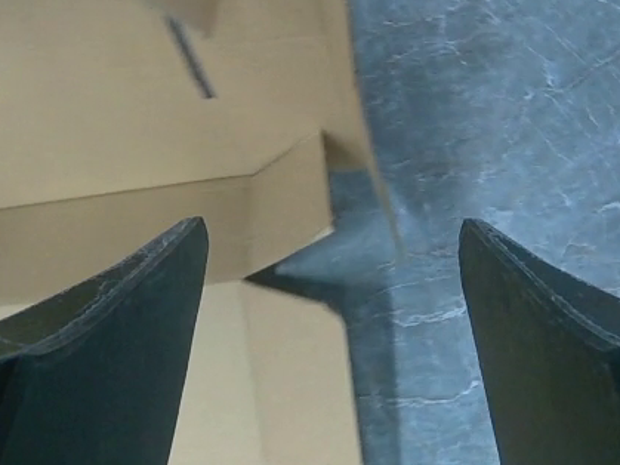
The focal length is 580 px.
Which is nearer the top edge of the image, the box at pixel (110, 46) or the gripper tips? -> The box at pixel (110, 46) is closer to the top edge than the gripper tips.
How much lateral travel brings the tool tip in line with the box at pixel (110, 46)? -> Just about 9.4 cm left.
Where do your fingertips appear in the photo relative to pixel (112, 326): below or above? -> The fingertips appear above pixel (112, 326) in the photo.
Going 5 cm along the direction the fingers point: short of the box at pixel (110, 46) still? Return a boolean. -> true
